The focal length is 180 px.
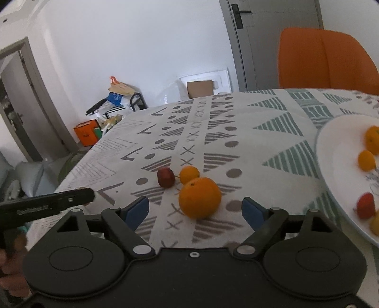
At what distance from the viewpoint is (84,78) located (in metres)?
1.700

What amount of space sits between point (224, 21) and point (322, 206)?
1.537 m

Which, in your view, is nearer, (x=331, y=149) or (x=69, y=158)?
(x=331, y=149)

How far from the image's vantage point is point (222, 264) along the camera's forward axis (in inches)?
1.96

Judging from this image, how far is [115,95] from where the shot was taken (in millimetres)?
1604

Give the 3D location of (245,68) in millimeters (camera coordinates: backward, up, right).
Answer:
(-1357, 769, 442)

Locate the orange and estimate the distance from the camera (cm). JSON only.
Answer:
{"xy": [199, 198], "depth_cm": 15.9}

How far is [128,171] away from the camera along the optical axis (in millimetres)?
261

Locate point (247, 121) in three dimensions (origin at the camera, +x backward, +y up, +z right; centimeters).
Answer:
(-28.1, 5.8, 8.6)

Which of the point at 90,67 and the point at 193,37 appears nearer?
the point at 193,37

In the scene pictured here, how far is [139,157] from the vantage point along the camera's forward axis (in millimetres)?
282

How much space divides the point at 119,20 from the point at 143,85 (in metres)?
0.770

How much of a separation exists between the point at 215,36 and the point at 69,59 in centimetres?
178.4

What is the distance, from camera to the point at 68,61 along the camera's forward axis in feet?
5.125

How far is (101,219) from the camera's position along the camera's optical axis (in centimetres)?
7.9

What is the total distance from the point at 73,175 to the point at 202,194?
0.296m

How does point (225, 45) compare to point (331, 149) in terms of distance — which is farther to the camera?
point (225, 45)

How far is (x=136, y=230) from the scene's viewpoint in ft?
0.585
